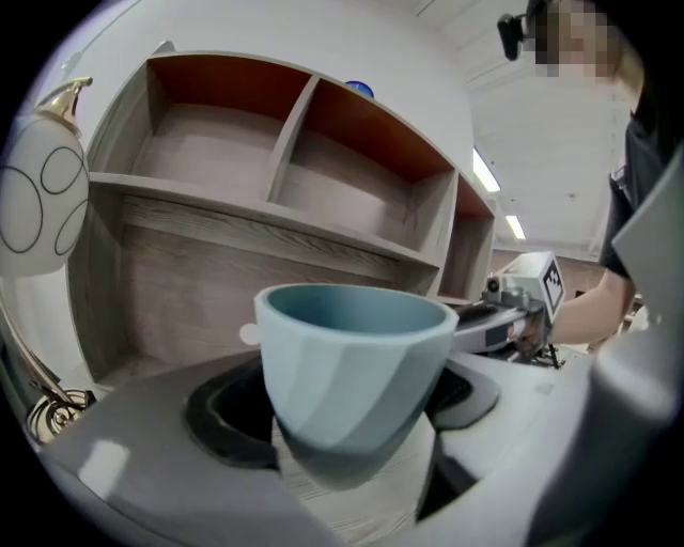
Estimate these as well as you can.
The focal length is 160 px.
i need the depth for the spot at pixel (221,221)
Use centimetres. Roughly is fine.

The distance from the camera to the spot at pixel (221,221) is 22 centimetres.

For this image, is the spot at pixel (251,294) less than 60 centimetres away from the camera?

Yep.

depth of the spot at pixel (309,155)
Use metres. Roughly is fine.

The spot at pixel (309,155) has a depth from the camera of 0.27 metres.

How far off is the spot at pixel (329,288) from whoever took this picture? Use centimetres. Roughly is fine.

The camera sees the spot at pixel (329,288) at a depth of 11 centimetres.

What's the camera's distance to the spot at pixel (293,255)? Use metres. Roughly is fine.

The distance between the lens and the spot at pixel (293,255) is 0.28 metres.

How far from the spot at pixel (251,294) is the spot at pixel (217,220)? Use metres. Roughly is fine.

Measured point to point, the spot at pixel (217,220) and the spot at pixel (251,294) are 0.14 metres apart.

